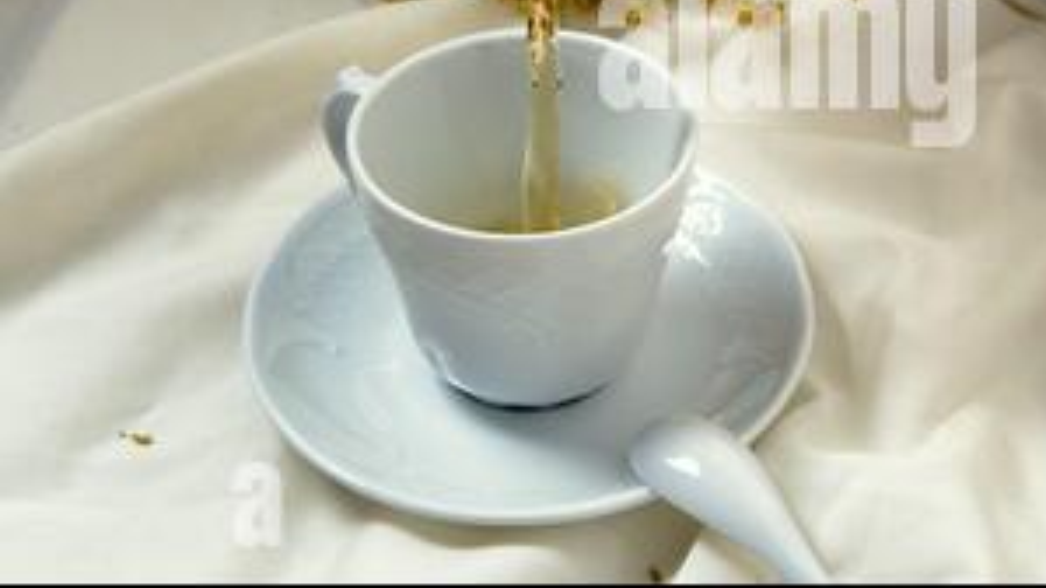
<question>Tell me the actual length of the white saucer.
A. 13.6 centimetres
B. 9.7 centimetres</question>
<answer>A</answer>
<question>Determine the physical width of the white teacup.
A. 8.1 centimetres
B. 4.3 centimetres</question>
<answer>A</answer>
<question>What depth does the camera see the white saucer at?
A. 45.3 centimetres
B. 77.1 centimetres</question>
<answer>B</answer>
